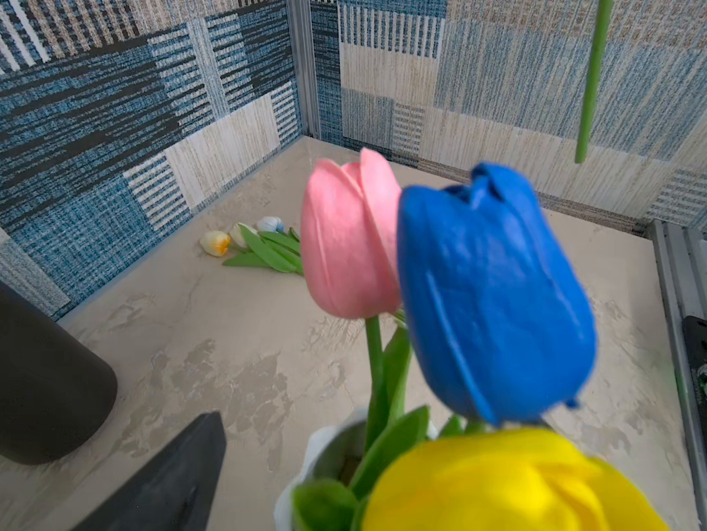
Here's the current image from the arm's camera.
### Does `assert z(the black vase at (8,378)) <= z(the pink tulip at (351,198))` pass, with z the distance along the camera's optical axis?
No

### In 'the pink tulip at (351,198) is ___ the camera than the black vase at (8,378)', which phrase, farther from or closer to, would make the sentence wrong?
Farther from

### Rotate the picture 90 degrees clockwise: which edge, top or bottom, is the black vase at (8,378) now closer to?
Top

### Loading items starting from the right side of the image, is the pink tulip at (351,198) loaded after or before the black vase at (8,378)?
Before

